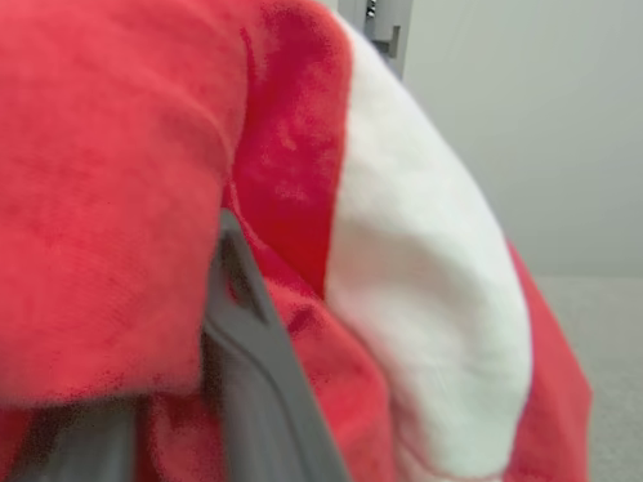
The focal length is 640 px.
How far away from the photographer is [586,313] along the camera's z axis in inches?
18.27

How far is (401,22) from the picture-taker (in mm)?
687

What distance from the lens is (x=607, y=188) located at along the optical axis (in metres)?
0.833

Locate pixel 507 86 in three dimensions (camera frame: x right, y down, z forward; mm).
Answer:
(199, -170, 744)

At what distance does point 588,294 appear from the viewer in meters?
0.492

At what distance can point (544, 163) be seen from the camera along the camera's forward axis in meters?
0.800

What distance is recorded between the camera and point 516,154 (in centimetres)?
78.6

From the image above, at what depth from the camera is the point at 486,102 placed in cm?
74.8

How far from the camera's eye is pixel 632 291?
1.643 ft

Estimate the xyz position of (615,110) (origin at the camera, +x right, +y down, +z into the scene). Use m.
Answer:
(0.325, -0.149, 0.785)

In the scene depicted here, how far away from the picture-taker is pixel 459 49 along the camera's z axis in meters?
0.713
